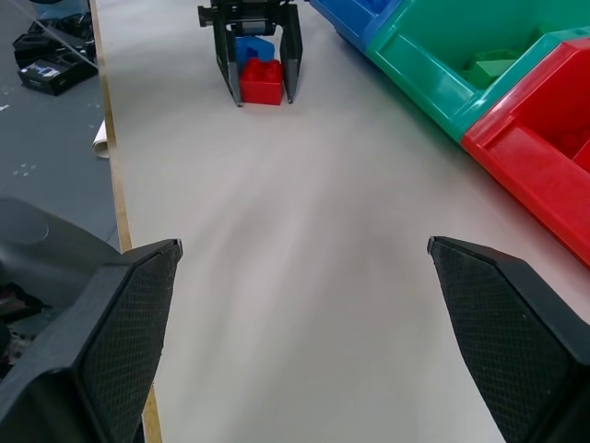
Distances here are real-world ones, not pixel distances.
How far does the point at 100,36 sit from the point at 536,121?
39.0 cm

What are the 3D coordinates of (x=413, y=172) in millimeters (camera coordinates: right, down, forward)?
(80, -31, 234)

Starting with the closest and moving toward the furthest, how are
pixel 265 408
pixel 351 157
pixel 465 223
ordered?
pixel 265 408, pixel 465 223, pixel 351 157

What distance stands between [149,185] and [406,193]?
157 millimetres

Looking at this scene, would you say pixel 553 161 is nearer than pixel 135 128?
Yes

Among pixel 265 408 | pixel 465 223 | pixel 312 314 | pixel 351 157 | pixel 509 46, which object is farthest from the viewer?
pixel 509 46

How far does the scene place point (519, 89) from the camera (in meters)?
0.196

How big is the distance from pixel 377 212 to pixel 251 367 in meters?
0.111

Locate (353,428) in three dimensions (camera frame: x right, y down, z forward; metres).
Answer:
(0.025, 0.080, 0.138)

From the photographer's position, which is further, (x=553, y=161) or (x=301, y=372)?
(x=553, y=161)

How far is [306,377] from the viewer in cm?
15.1

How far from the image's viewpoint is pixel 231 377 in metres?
0.150

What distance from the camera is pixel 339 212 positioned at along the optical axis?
0.695 feet

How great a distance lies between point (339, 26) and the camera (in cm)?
31.3

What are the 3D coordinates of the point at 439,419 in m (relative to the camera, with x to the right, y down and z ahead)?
(0.058, 0.077, 0.140)

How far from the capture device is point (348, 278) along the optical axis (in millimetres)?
183

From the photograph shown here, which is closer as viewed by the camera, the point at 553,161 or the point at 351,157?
the point at 553,161

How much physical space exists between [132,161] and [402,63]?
0.199 meters

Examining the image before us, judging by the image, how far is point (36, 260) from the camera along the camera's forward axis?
14.07 inches

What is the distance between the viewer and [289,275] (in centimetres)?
18.3

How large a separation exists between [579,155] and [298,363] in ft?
0.559

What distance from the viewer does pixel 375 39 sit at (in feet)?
0.907

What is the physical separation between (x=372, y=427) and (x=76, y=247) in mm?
376
